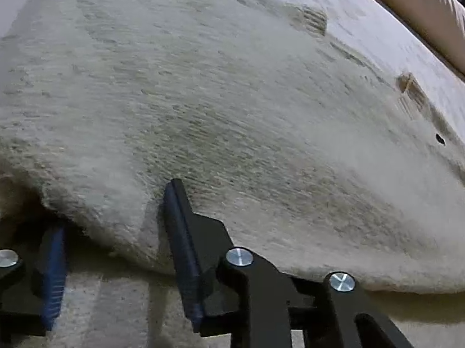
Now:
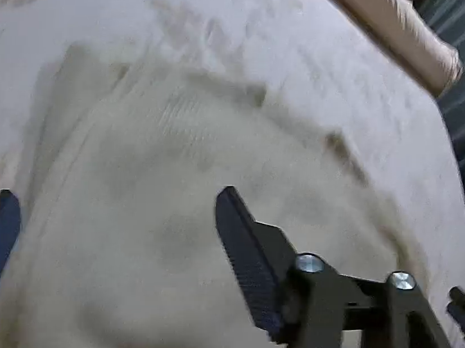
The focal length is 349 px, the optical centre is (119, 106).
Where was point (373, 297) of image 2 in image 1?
on the gripper
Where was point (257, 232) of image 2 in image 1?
on the gripper
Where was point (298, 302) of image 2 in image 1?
on the gripper
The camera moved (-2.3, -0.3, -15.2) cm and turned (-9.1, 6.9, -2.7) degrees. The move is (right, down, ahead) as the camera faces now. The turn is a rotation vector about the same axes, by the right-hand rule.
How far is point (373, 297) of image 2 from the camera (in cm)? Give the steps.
In image 1: it moves with the camera, so can't triangulate
Depth by eye ≈ 6.2 cm
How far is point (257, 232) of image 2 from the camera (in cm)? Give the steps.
In image 1: it moves with the camera, so can't triangulate
Depth by eye ≈ 9.1 cm
